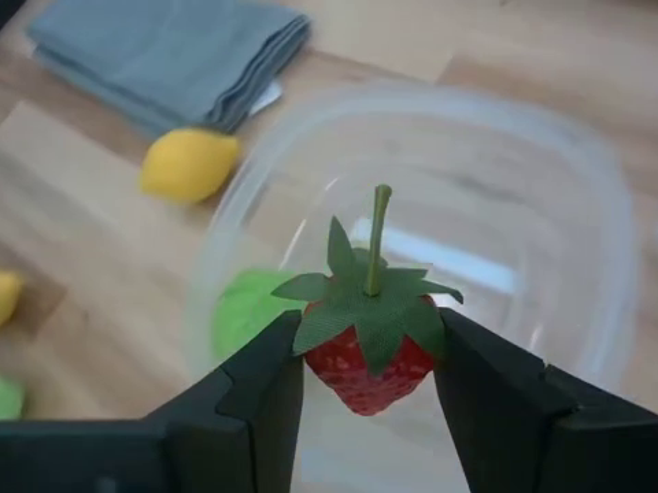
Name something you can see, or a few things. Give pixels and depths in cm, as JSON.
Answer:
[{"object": "green leaf cap", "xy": [365, 308], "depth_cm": 9.5}, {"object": "red strawberry", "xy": [365, 359], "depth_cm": 9.1}]

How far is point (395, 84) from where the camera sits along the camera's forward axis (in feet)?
0.901

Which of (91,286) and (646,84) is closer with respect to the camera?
(646,84)

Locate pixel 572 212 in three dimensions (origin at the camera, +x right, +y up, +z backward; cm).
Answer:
(11.6, 1.6, -21.4)

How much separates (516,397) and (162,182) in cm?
23.3

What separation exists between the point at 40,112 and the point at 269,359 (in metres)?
0.391

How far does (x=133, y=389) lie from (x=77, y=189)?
0.159m

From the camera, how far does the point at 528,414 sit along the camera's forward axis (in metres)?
0.062

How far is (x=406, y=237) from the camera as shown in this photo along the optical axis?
0.758 feet

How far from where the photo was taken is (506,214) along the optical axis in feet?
0.729

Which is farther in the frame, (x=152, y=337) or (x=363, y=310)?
(x=152, y=337)

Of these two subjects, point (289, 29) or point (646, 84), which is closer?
point (646, 84)

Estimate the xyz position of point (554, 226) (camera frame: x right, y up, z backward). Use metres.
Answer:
(0.108, 0.010, -0.213)

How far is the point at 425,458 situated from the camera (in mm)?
195

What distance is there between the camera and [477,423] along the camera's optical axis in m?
0.078

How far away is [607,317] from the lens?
0.640ft

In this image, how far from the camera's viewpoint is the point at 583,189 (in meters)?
0.215

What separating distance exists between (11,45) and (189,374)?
0.386m
